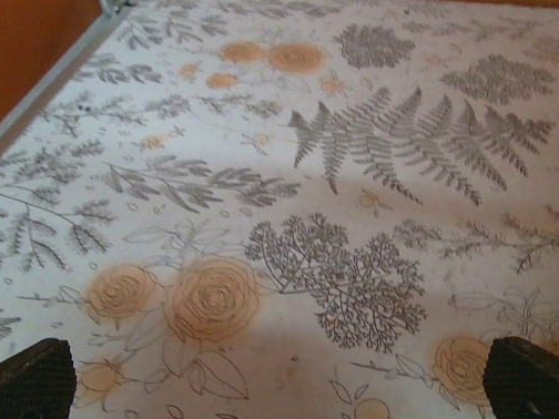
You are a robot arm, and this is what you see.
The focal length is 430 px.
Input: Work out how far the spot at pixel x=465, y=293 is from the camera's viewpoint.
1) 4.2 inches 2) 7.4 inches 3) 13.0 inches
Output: 2
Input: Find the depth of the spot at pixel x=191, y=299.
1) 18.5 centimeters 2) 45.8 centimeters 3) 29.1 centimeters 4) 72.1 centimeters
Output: 1
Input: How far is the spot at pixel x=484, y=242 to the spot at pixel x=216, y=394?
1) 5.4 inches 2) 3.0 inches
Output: 1
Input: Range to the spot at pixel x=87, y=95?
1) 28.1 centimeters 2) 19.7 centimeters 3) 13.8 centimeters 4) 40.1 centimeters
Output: 1
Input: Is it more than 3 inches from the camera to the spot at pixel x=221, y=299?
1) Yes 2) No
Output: 1
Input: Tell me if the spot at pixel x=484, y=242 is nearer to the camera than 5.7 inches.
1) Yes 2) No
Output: 2
